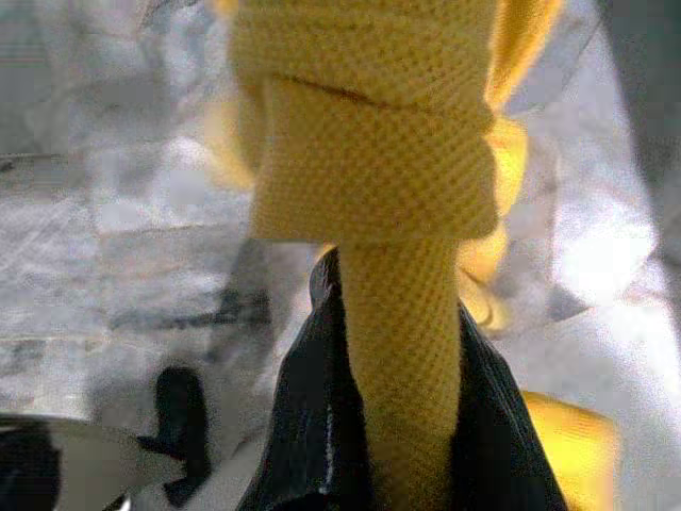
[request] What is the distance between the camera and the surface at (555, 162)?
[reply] 68.8 centimeters.
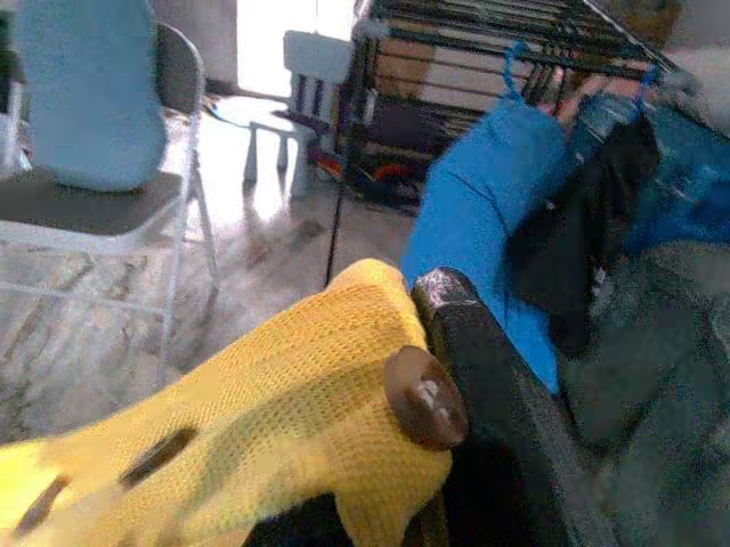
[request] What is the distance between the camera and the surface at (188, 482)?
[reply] 7.0 centimeters.
